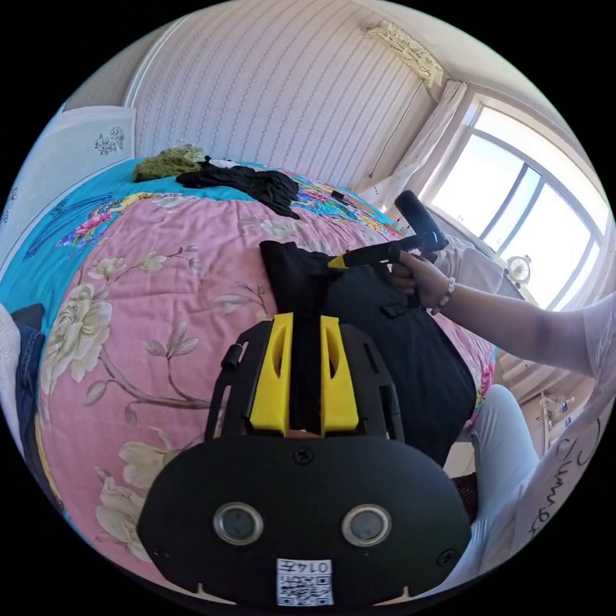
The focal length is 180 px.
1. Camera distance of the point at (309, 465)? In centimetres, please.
4.3
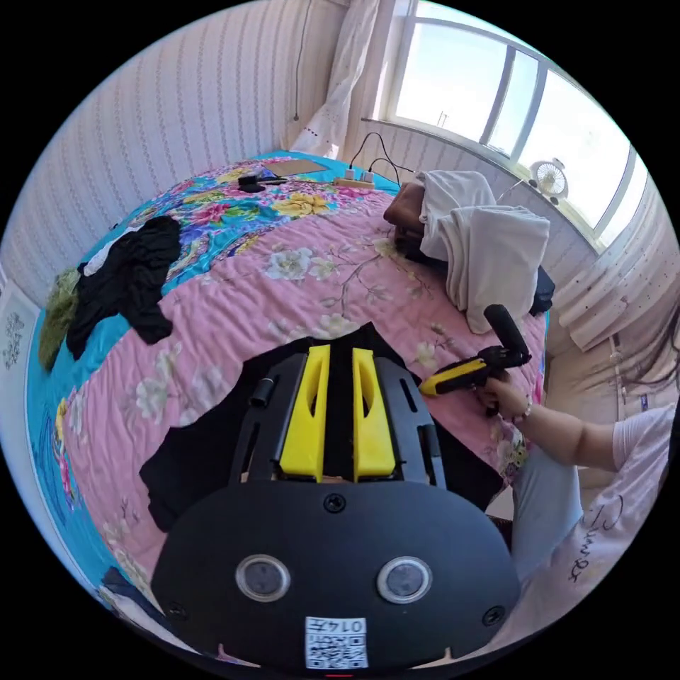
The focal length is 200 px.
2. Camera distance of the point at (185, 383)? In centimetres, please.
35.1
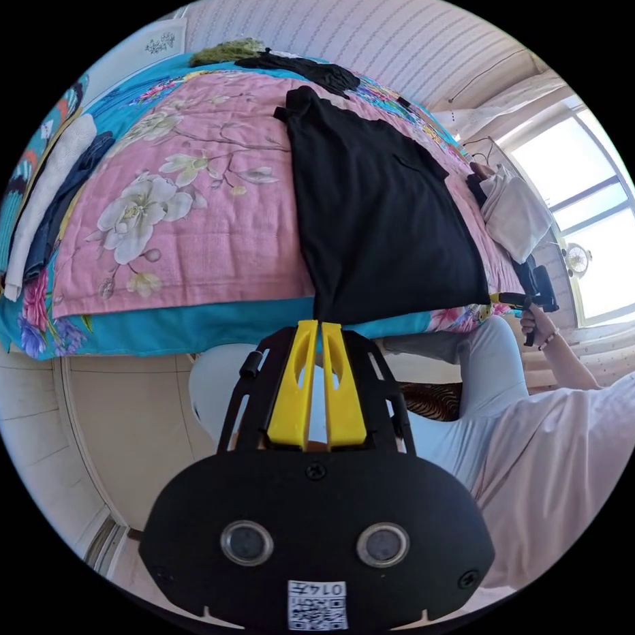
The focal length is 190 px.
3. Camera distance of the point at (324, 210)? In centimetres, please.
27.9
